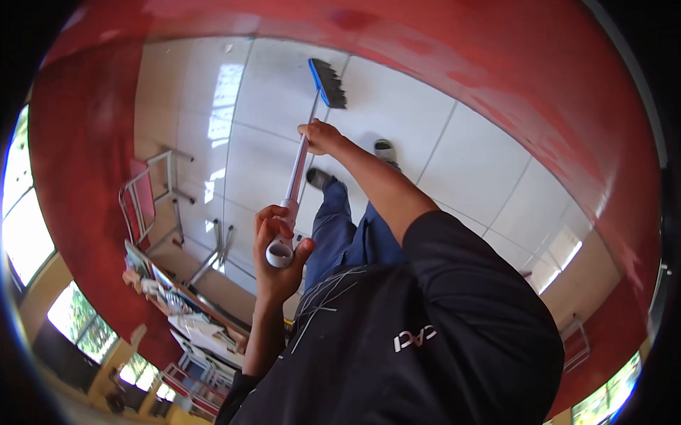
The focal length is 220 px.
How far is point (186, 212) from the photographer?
167.9 centimetres

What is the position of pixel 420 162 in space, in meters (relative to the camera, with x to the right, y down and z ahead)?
(0.433, -0.275, 1.111)

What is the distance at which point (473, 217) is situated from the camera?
1165 mm

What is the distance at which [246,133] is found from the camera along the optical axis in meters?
1.228

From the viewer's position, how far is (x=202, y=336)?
3.594 feet

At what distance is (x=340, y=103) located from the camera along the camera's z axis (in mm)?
1057

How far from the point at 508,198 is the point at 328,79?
49.93 inches

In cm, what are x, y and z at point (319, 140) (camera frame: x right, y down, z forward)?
(-4.6, -15.9, 46.5)

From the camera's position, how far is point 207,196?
359.5cm

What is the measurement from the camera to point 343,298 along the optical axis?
29.7cm

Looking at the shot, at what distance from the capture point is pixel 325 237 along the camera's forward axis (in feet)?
2.371

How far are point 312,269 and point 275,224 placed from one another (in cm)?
37.5

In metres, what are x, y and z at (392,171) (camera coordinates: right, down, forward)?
(0.085, -0.068, 0.347)

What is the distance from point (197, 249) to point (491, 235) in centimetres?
250.0

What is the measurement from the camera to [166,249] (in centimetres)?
178.9
